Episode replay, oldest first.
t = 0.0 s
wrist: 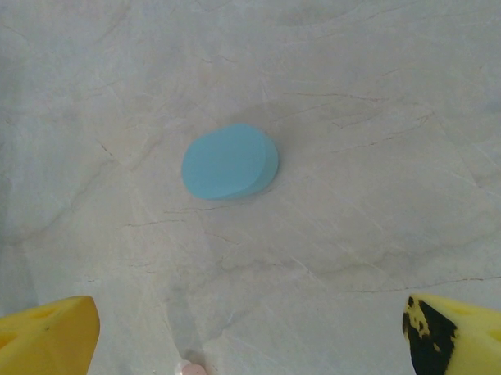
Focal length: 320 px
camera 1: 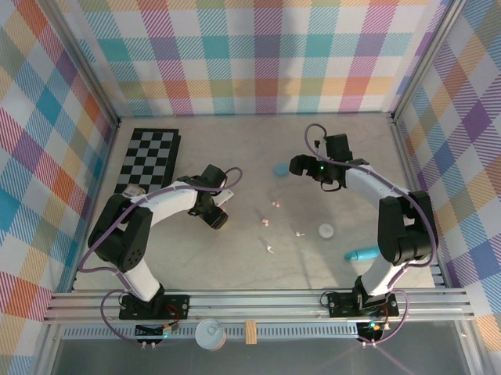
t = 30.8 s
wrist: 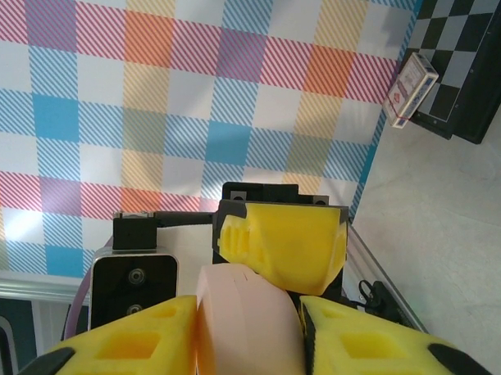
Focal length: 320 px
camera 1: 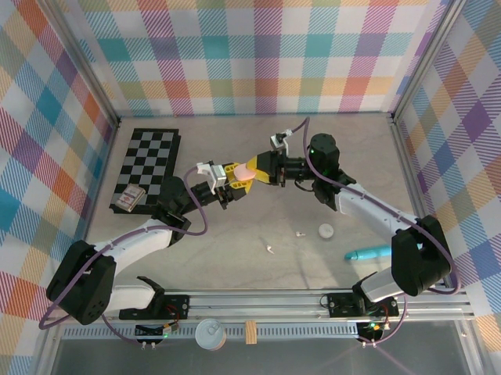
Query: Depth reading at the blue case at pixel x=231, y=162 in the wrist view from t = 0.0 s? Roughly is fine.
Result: 19 centimeters
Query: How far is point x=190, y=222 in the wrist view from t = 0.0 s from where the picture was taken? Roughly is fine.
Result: 23 centimeters
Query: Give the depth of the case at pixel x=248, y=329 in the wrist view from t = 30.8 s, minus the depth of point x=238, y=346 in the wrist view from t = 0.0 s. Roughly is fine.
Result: -12 centimeters
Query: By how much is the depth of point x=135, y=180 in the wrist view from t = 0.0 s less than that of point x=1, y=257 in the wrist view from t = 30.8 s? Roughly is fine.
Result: 50 centimeters
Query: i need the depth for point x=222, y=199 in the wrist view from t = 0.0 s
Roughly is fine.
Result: 21 centimeters
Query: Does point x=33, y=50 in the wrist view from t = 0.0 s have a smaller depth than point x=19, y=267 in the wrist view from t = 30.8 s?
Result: yes
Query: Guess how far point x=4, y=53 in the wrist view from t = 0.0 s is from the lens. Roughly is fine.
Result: 39 centimeters
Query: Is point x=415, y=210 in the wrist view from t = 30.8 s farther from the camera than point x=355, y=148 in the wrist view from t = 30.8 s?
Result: no
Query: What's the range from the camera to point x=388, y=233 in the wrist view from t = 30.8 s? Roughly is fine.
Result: 56 centimeters
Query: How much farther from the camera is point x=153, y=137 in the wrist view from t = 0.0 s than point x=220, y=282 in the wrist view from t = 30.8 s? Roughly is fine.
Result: 16 centimeters
